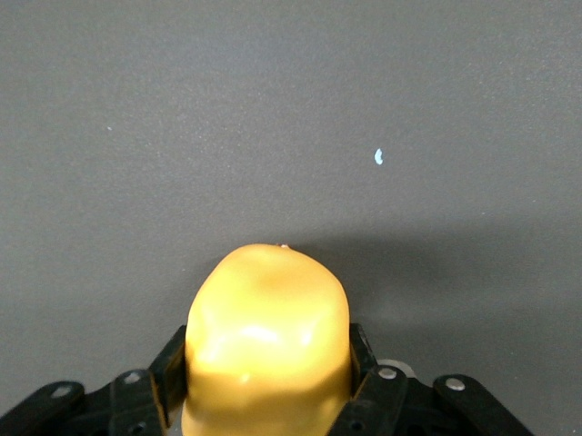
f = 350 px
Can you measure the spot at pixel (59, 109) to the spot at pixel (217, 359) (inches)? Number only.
5.3
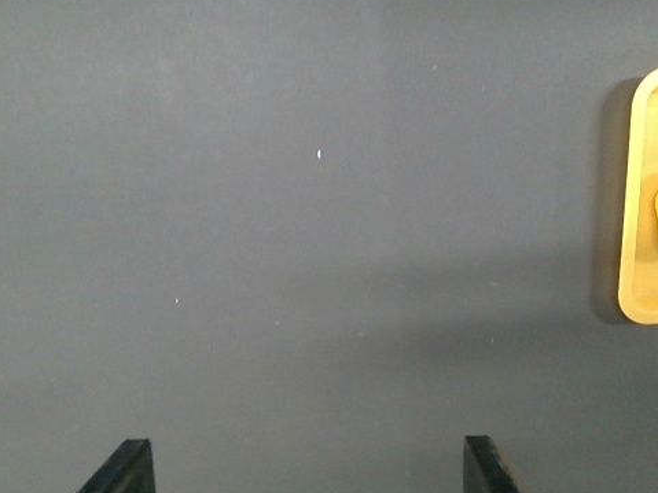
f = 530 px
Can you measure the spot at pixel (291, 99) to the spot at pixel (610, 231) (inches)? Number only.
14.4
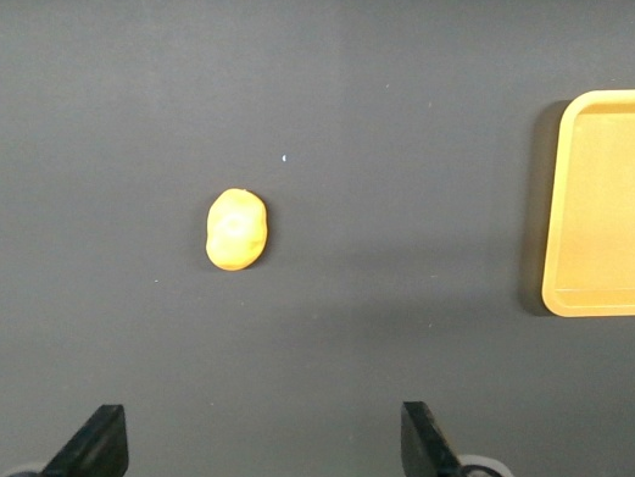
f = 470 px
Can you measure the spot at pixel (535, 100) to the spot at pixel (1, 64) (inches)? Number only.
23.9
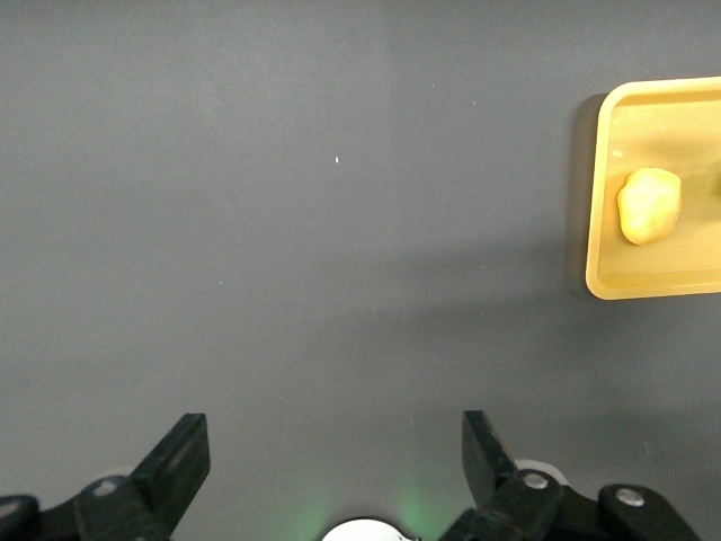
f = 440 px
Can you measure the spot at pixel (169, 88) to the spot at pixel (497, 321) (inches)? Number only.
19.9
